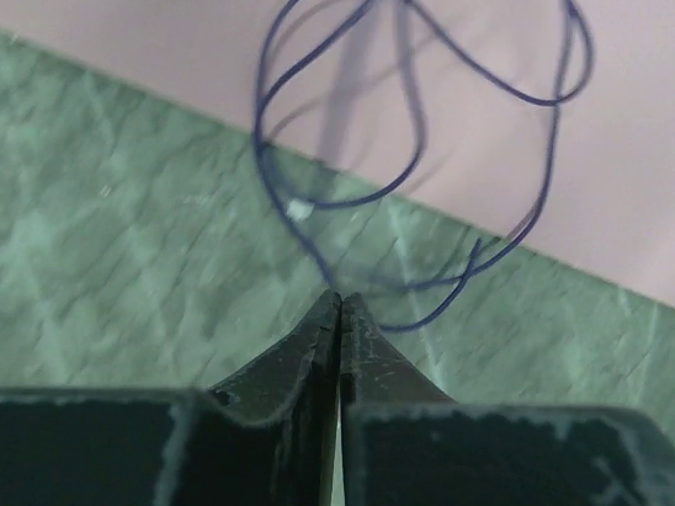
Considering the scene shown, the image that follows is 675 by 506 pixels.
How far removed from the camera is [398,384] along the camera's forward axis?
8.2 centimetres

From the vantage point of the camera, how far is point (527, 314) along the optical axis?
181 millimetres

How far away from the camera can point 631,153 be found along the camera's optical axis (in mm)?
183

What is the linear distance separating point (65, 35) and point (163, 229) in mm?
57

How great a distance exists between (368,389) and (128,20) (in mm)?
123

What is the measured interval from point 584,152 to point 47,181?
0.17 m

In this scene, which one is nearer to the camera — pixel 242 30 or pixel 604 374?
pixel 242 30

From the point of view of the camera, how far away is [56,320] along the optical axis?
0.492 feet

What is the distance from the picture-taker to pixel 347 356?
9.6 centimetres

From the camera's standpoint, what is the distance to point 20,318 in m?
0.15

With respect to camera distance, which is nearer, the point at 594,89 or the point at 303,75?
the point at 303,75

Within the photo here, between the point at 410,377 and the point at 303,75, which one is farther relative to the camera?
the point at 303,75

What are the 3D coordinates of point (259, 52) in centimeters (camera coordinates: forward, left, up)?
(15.4, 2.3, 5.8)

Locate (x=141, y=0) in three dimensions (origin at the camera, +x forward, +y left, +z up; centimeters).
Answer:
(14.6, 5.4, 6.9)

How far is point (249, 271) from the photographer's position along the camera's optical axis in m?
0.16

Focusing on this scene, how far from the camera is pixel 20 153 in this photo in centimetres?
14.5

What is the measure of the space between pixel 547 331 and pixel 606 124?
2.97 inches

